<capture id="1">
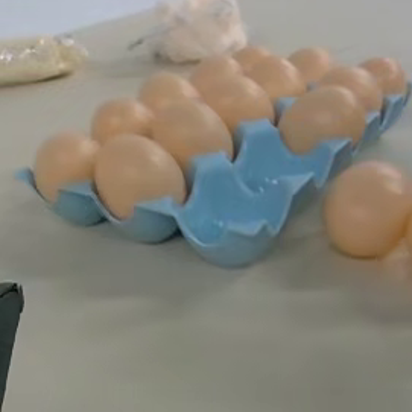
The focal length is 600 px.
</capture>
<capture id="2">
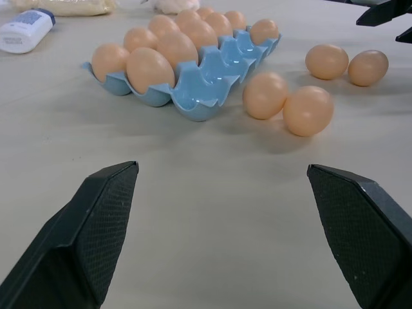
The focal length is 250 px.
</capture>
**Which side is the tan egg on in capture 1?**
left

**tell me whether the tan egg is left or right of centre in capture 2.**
right

